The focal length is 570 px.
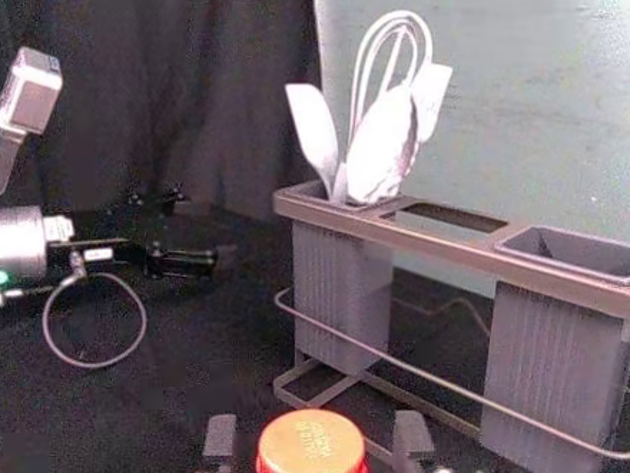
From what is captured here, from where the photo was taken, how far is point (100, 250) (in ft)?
1.43

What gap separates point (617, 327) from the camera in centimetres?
25.9

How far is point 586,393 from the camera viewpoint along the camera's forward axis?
27.8 centimetres

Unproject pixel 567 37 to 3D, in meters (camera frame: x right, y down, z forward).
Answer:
(0.333, -0.263, 0.761)

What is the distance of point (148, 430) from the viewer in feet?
1.31

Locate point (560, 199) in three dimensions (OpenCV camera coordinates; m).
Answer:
(0.348, -0.052, 0.825)

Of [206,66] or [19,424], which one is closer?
[19,424]

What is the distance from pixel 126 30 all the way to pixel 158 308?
0.51 m

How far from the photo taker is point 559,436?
0.29m

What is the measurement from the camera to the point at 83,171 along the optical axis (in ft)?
2.87

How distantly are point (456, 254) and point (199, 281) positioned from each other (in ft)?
1.27

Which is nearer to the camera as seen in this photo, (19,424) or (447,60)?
(19,424)

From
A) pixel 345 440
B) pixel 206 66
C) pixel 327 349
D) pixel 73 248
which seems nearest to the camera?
pixel 345 440

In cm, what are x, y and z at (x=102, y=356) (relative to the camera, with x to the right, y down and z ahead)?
(-18.7, 10.5, 48.5)

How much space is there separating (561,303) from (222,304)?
369mm

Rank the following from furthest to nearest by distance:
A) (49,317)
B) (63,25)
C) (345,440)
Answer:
(63,25), (49,317), (345,440)

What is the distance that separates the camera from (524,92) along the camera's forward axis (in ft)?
2.68

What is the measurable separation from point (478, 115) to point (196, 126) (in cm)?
47.5

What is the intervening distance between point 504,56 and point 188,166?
21.76 inches

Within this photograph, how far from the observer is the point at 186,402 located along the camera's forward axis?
429 mm

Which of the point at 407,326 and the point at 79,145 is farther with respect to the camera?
the point at 79,145

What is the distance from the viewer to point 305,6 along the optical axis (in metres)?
0.94

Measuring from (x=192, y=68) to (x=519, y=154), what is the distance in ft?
1.78
